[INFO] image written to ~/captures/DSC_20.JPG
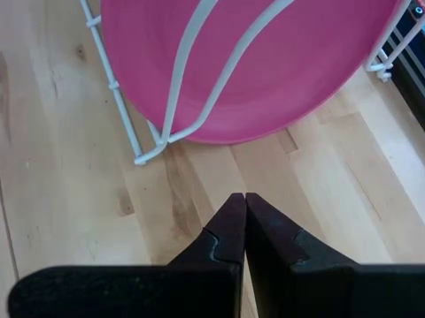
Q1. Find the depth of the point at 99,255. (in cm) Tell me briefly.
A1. Approximately 21.0 centimeters.

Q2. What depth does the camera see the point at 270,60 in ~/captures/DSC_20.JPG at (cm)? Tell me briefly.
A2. Roughly 20.4 centimeters.

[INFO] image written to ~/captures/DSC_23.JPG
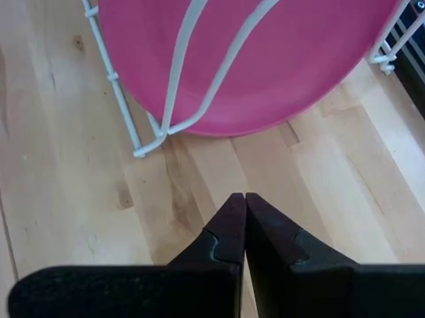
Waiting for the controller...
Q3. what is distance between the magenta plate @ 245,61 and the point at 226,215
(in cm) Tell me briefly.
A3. About 14.2 centimeters apart.

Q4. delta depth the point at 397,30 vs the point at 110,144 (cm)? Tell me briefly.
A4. 3.9 centimeters.

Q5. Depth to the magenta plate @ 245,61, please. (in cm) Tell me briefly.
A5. I'd estimate 19.7 centimeters.

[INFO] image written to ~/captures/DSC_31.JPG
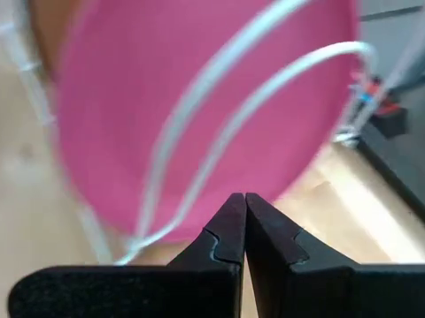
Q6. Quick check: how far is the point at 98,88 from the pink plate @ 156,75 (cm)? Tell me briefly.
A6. Around 2.9 centimeters.

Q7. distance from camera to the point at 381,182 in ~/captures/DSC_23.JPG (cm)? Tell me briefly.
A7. 24.0 centimeters, roughly.

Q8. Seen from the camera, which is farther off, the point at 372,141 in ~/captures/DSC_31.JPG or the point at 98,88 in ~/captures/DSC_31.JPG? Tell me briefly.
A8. That would be the point at 372,141 in ~/captures/DSC_31.JPG.

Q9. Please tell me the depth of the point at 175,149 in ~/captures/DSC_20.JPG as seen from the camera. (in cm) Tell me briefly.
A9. Looks like 24.0 centimeters.

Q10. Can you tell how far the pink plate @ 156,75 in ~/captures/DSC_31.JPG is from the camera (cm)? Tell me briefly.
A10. 14.4 centimeters.

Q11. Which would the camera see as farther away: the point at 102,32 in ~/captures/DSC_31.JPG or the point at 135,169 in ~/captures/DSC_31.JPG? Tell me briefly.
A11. The point at 135,169 in ~/captures/DSC_31.JPG is more distant.

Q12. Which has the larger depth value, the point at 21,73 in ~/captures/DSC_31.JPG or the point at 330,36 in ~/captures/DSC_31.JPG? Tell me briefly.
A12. The point at 21,73 in ~/captures/DSC_31.JPG, by depth.

